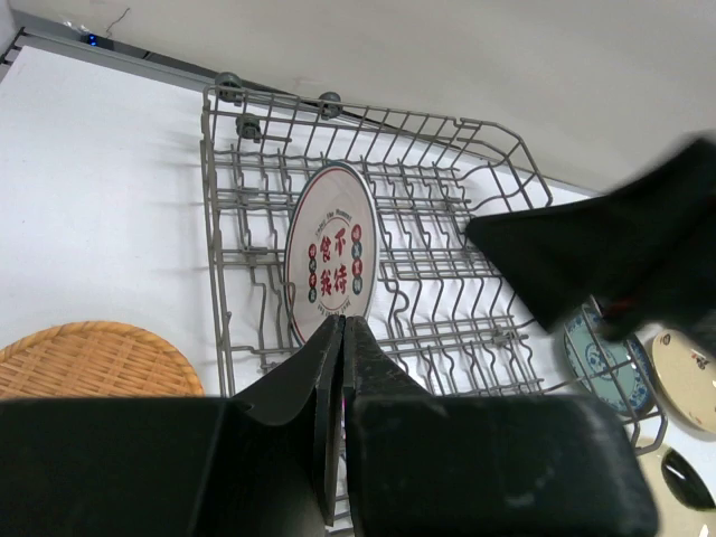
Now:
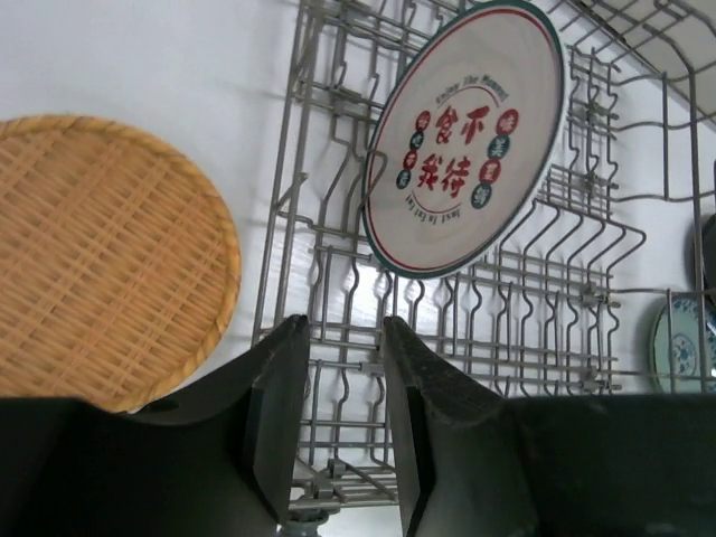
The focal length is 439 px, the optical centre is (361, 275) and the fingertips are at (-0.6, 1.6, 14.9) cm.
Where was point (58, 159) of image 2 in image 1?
[51, 360]
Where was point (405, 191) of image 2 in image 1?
[316, 303]
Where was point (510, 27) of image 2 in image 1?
[338, 177]
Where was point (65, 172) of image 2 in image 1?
[57, 368]
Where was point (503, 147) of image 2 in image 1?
[359, 249]
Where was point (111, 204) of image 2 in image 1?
[96, 380]
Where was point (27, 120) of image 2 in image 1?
[25, 339]
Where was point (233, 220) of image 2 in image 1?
[191, 364]
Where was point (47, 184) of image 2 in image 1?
[45, 380]
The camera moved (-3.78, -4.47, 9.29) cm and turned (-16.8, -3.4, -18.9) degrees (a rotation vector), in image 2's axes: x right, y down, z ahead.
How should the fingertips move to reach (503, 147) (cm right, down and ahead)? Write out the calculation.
Same point in image 1: (359, 249)
Lens distortion: small
Without the rotation = (359, 249) rotated by (16.8, 3.4, 18.9) degrees = (417, 121)
Disparity in x = 417 - 503 = -86 px
Pixels from centre = 417 - 361 = 56 px
Depth = (focal length * move right - pixels from centre * move ahead) / disparity = (439 * (-3.78) - 56 * 9.29) / (-86) = (-1659.42 - 520.24) / (-86) = -2179.66 / (-86) = 25.3 cm
Right of the camera = (x - centre x) * depth / focal length = (503 - 361) * 25.3 / 439 = 8.2 cm
Down from the camera = (y - centre y) * depth / focal length = (147 - 275) * 25.3 / 439 = -7.4 cm
Offset = (right, down, depth) - fingertips = (8.2, -7.4, 25.3) - (-0.6, 1.6, 14.9) = (8.8, -9.0, 10.4) cm
Between the fingers? no
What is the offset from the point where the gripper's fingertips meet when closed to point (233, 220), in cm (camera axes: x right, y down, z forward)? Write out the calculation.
Same point in image 1: (191, 364)
Lens distortion: small
Without the rotation = (191, 364) rotated by (16.8, 3.4, 18.9) degrees = (222, 181)
Disparity in y = 181 - 220 = -39 px
Pixels from centre = 181 - 275 = -94 px
Depth = (focal length * move down - pixels from centre * move ahead) / disparity = (439 * (-4.47) - (-94) * 9.29) / (-39) = (-1962.33 - (-873.26)) / (-39) = -1089.07 / (-39) = 27.9 cm
Right of the camera = (x - centre x) * depth / focal length = (233 - 361) * 27.9 / 439 = -8.1 cm
Down from the camera = (y - centre y) * depth / focal length = (220 - 275) * 27.9 / 439 = -3.5 cm
Offset = (right, down, depth) - fingertips = (-8.1, -3.5, 27.9) - (-0.6, 1.6, 14.9) = (-7.5, -5.1, 13.0) cm
Between the fingers? no
